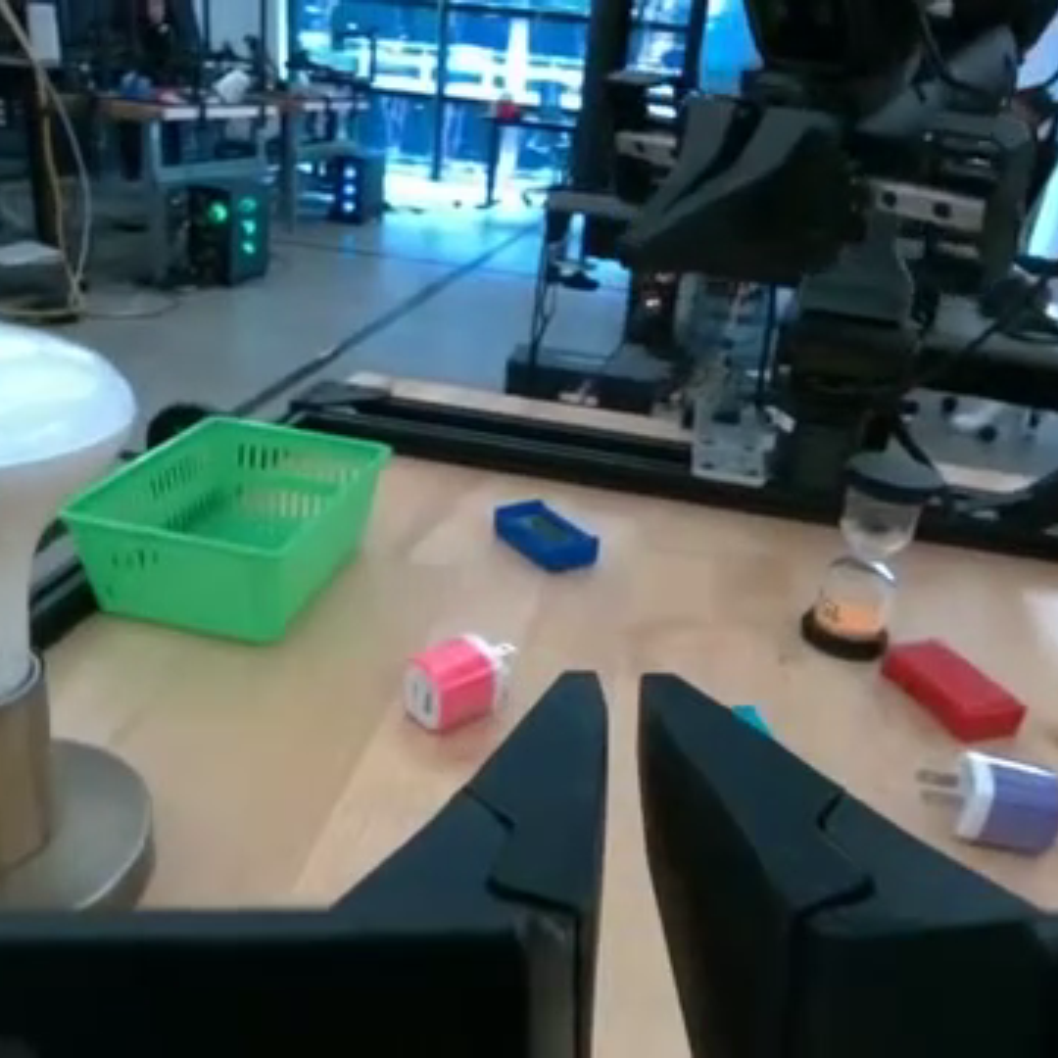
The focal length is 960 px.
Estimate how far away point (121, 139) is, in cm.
372.2
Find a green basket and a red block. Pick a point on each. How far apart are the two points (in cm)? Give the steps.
Green basket: pixel (210, 562), depth ≈ 42.3 cm
Red block: pixel (962, 695), depth ≈ 44.0 cm
Offset in the image plane ≈ 34.9 cm
Depth offset = 44.0 - 42.3 = 1.7 cm
Total distance = sqrt(offset in the image plane^2 + depth offset^2) = sqrt(34.9^2 + 1.7^2) = 34.9 cm
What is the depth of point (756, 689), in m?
0.457
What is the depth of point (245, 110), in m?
3.943
